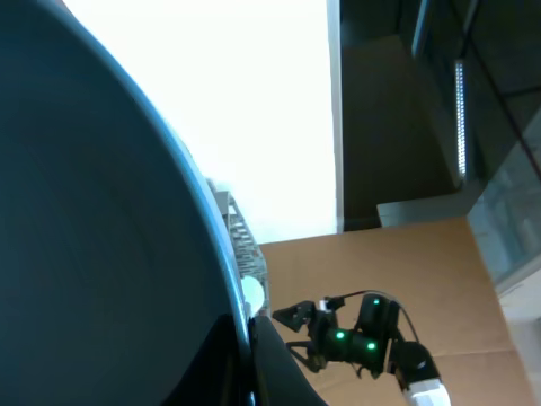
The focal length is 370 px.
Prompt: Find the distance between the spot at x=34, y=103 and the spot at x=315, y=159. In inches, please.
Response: 32.2 inches.

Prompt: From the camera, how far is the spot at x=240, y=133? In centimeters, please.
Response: 77.4 centimeters.

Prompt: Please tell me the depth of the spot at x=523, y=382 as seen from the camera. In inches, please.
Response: 42.1 inches.

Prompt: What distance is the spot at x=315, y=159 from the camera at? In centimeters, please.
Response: 89.9 centimeters.

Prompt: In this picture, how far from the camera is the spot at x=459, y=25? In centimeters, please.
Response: 240.7 centimeters.

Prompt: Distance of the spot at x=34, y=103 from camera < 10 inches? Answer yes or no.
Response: Yes.

